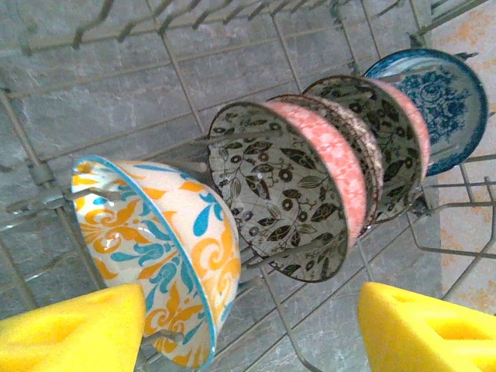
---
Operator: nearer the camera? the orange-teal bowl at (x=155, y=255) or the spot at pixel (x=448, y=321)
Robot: the spot at pixel (x=448, y=321)
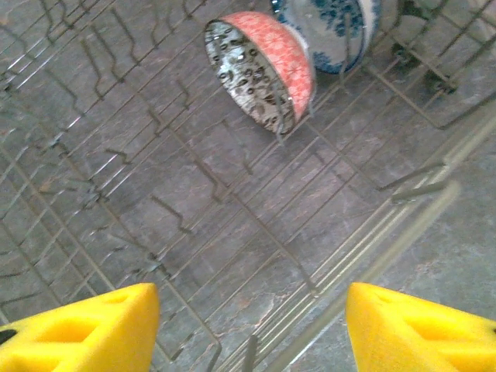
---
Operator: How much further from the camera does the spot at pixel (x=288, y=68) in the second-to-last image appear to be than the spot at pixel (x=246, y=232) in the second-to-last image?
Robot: 10 cm
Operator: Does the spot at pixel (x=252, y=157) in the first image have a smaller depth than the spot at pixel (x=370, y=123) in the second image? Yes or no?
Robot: yes
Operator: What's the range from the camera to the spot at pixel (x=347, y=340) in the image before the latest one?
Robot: 33 cm
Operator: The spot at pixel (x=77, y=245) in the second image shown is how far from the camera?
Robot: 36 cm
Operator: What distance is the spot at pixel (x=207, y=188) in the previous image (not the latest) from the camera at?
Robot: 16 cm
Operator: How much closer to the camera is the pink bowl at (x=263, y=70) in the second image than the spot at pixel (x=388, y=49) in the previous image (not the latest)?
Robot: 10 cm
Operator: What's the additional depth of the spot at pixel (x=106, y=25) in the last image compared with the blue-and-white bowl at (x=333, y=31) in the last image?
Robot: 9 cm
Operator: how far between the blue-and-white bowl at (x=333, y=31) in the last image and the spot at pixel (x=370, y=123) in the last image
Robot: 11 cm
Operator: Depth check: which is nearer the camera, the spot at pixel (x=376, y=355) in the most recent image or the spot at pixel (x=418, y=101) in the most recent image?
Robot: the spot at pixel (x=376, y=355) in the most recent image
